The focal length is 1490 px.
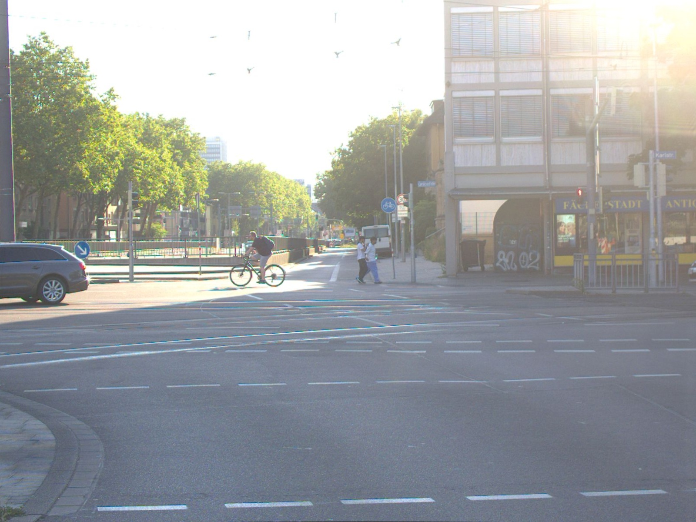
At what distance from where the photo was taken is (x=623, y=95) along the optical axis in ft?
179

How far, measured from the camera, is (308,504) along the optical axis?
28.1 ft

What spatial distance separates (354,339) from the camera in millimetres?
21410

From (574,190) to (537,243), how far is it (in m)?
5.66

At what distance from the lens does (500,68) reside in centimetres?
5517

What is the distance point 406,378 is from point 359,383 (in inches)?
29.2

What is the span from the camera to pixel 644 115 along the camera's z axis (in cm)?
5466

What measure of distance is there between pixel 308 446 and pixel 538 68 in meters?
45.6

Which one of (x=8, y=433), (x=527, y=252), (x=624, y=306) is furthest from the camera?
(x=527, y=252)

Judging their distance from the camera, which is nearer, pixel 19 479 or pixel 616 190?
pixel 19 479

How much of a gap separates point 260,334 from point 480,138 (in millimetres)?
33499

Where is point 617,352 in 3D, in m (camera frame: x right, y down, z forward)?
(3.42, 1.15, 18.87)

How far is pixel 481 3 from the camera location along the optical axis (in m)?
55.1

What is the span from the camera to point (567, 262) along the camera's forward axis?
5501cm

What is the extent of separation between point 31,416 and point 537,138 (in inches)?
1736

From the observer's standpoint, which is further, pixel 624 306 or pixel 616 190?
pixel 616 190

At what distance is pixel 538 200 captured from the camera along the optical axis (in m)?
59.6

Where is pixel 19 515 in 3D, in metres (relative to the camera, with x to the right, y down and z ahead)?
(-1.73, 1.33, 7.87)

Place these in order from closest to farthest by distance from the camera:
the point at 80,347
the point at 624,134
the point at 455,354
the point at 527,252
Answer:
the point at 455,354 → the point at 80,347 → the point at 624,134 → the point at 527,252

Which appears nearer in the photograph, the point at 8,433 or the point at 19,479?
the point at 19,479

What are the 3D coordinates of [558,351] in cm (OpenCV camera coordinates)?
(269, 115, 1906)

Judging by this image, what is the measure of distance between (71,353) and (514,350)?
5772mm

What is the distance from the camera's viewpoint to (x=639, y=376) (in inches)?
623
